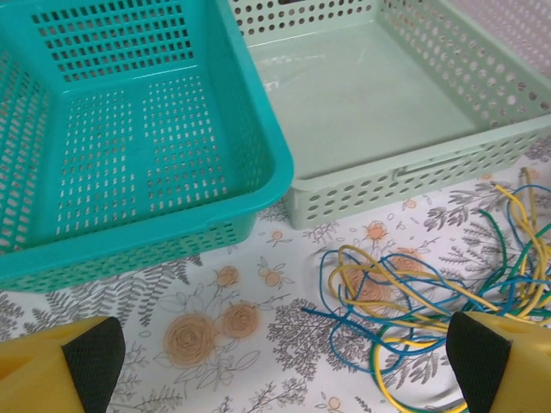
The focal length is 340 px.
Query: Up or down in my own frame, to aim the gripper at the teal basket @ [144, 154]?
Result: Down.
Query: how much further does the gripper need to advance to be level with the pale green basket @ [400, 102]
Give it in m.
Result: Around 0.347 meters.
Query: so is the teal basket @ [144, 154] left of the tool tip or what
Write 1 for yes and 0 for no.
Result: 1
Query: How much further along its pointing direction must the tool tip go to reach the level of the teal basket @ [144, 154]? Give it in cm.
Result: Around 28.5 centimeters.
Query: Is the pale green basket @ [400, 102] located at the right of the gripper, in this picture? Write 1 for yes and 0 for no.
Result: 1
